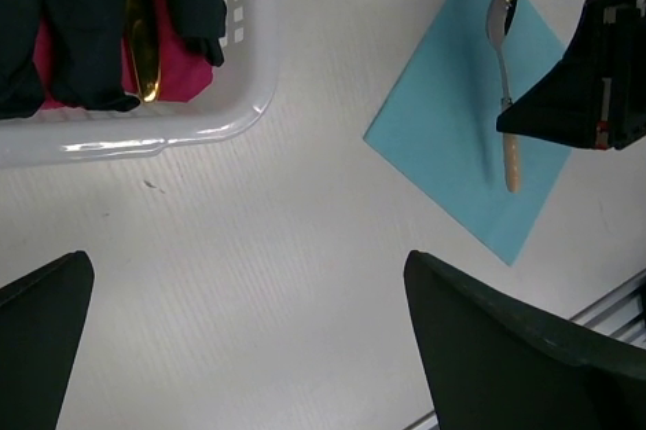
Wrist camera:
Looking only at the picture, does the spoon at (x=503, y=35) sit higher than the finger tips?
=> yes
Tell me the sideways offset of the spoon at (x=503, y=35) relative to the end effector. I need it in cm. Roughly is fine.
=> 21 cm to the right
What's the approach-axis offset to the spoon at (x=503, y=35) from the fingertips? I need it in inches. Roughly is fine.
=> ~12 in
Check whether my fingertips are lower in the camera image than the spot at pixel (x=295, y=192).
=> yes
